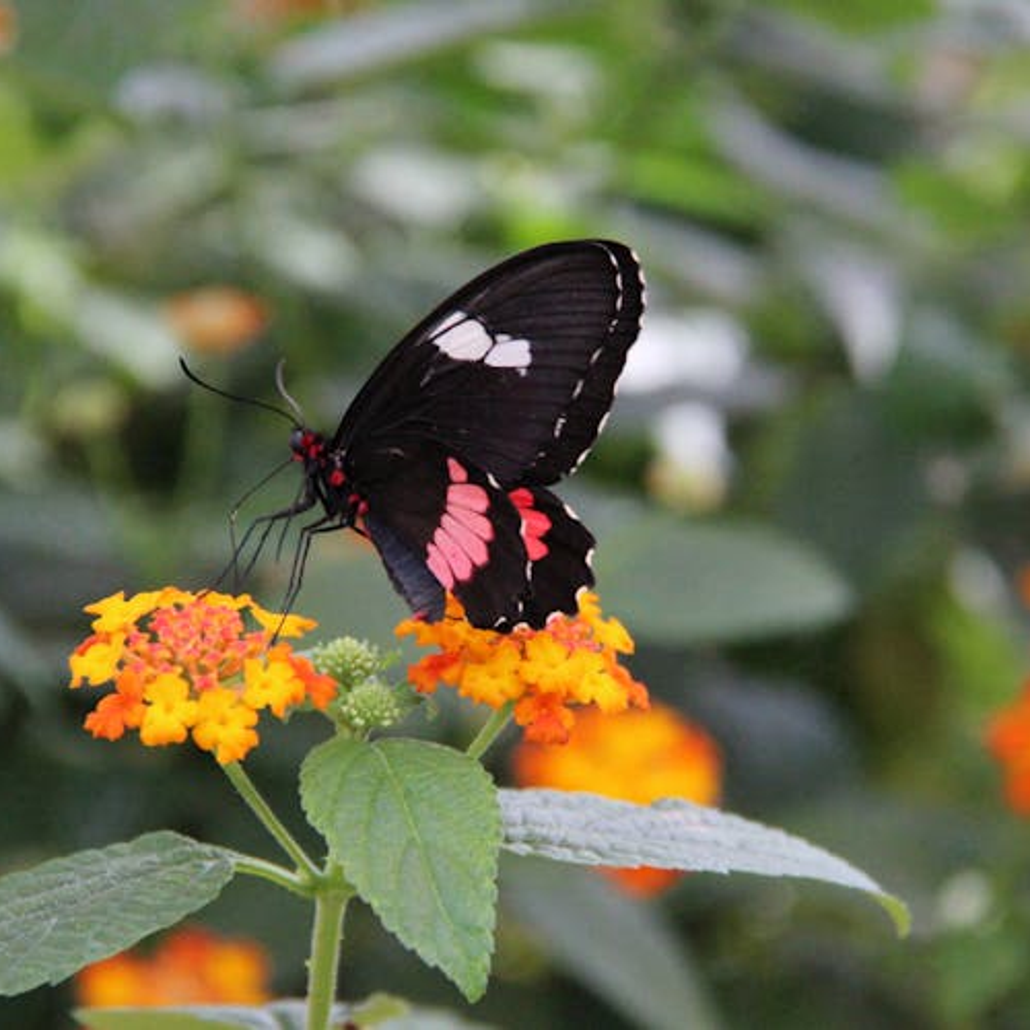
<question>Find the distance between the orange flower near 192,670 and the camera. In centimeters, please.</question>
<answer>Around 33 centimeters.</answer>
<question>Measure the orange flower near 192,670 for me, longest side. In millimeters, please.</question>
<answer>Around 29 millimeters.</answer>
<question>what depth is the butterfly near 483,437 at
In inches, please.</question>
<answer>Around 15 inches.</answer>
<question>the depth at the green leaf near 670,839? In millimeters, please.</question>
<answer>Around 331 millimeters.</answer>
